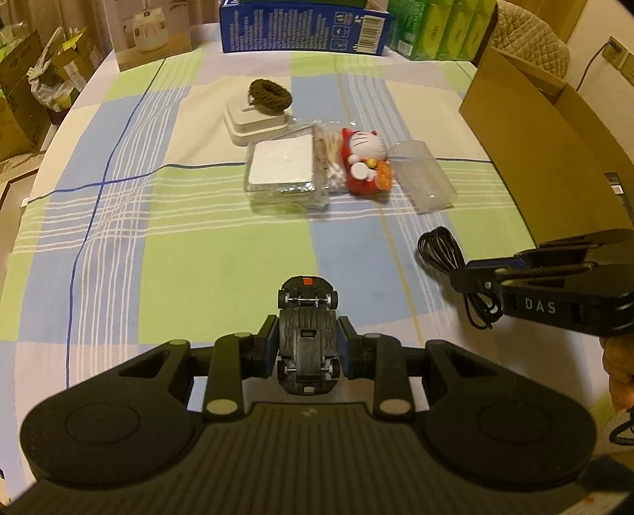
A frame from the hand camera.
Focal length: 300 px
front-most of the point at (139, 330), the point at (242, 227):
the point at (139, 330)
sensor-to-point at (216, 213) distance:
251 millimeters
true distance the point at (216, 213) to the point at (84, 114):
304 millimeters
